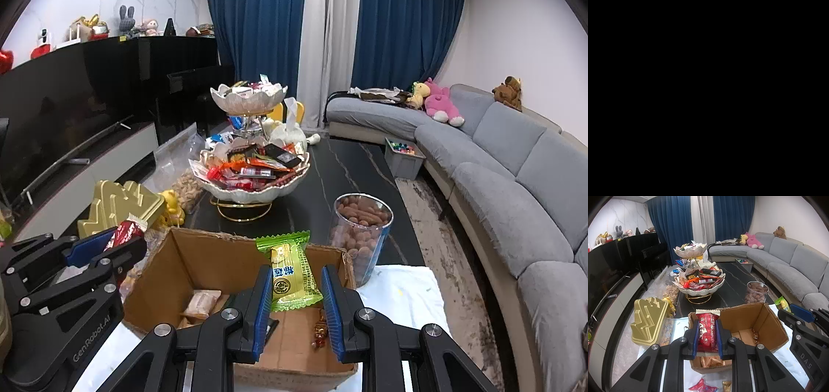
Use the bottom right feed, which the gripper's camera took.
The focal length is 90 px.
Distance of the spot at [749, 348] from the lens? Answer in meters. Answer in a sentence. From the lens, the spot at [749, 348] is about 0.067 m away.
Can you tell how far the gold stepped box seen at [648, 322] is from the camera? Answer in meters. Answer in a sentence. The picture puts the gold stepped box seen at [648, 322] at a depth of 0.247 m.
Of the red snack packet seen at [707, 334] and the gold-wrapped candy seen at [755, 335], which lies nearer to the camera? Answer in a sentence. Of the red snack packet seen at [707, 334] and the gold-wrapped candy seen at [755, 335], the shallower in depth is the red snack packet.
please estimate depth for the two-tier shell bowl stand seen at [702, 291]
Answer in meters. Answer in a sentence. The two-tier shell bowl stand seen at [702, 291] has a depth from the camera of 0.407 m.
